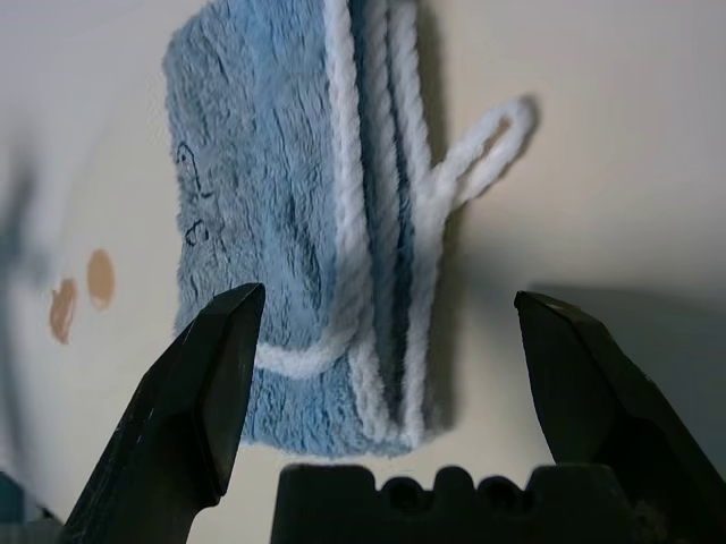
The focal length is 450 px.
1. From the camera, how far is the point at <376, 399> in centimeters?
14.6 cm.
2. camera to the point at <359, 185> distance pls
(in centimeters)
13.6 cm.
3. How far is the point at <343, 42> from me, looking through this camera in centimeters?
13.1 cm.
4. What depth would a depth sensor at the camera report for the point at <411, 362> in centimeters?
14.4 cm.
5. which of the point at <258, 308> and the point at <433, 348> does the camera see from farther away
The point at <433, 348>.
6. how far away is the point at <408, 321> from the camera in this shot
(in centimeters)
14.4 cm.
